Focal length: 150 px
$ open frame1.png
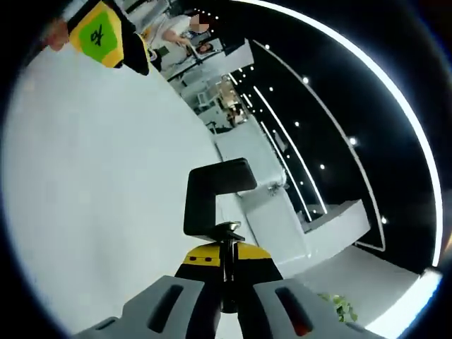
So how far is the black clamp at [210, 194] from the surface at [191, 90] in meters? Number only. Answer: 3.43
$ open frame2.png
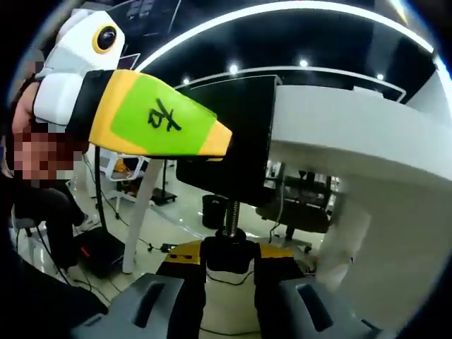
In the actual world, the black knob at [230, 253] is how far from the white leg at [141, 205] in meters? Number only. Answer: 0.62
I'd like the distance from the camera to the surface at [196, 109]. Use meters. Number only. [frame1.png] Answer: 2.95
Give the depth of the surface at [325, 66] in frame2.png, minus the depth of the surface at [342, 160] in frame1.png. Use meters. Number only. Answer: -0.83
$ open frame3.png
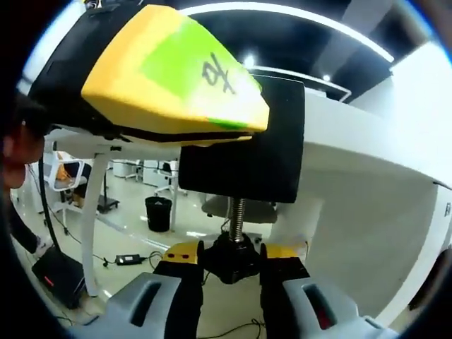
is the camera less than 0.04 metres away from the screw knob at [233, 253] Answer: no
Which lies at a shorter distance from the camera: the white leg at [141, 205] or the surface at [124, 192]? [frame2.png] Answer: white leg at [141, 205]
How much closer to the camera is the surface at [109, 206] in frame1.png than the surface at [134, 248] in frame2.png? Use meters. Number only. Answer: 0.42
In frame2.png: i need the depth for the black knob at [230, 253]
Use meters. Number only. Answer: 0.09
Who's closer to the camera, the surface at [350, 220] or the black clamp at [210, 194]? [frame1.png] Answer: black clamp at [210, 194]
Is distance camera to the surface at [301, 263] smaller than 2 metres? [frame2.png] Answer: yes
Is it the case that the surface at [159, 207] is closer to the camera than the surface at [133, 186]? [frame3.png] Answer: yes
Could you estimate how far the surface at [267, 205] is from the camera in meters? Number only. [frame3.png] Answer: 1.09
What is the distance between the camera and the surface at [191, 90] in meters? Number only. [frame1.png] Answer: 2.92
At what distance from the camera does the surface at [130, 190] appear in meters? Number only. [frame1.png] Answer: 0.17
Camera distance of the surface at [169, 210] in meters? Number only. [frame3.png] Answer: 1.28
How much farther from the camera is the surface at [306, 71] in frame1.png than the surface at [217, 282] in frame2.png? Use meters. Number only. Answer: 1.78
